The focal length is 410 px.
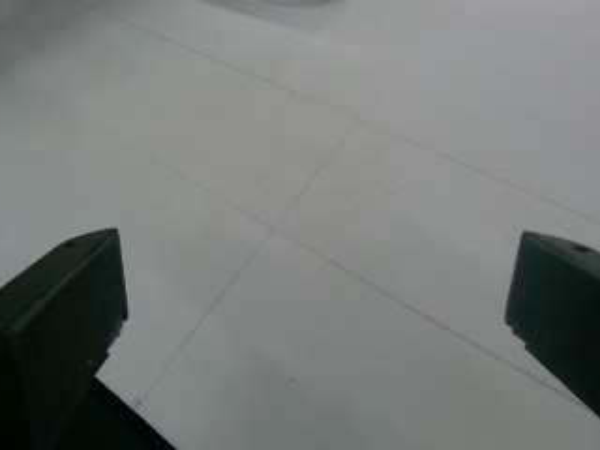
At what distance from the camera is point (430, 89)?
26.8 cm

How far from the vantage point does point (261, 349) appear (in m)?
0.19

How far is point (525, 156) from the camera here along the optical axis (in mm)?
238

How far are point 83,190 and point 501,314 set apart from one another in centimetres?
23.5

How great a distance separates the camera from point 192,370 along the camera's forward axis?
18.5 cm

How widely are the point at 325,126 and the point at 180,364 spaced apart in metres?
0.16

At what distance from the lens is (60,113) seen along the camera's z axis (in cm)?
26.9

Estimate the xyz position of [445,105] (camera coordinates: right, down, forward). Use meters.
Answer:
(0.091, -0.075, 0.260)

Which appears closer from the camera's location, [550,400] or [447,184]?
[550,400]

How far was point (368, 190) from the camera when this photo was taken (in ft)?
0.76

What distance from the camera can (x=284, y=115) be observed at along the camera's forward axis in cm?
26.1

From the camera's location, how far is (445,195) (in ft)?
0.75

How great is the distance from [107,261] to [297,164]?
0.17m

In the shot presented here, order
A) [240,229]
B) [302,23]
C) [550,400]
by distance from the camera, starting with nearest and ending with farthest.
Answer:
[550,400] < [240,229] < [302,23]

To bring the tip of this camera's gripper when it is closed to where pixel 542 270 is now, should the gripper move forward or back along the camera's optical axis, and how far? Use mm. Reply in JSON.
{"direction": "back", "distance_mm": 28}

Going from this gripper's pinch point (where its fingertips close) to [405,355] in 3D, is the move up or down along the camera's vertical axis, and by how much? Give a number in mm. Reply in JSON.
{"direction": "down", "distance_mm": 52}

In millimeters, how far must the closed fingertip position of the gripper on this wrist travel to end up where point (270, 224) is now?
111

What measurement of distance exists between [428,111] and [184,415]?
21.8 centimetres

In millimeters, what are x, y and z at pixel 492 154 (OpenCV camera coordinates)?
(110, -40, 240)

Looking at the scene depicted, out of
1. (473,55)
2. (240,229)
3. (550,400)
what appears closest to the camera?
(550,400)

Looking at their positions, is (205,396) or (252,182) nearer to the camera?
(205,396)

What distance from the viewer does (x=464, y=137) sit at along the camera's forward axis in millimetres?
246

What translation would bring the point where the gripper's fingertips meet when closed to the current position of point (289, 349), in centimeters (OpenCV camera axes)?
(-0.7, 5.1, 7.6)

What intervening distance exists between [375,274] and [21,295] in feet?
0.54

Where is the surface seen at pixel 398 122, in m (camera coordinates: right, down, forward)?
(0.060, -0.063, 0.254)

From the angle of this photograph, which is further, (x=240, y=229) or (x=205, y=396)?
(x=240, y=229)

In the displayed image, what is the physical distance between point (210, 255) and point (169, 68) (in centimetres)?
15.6
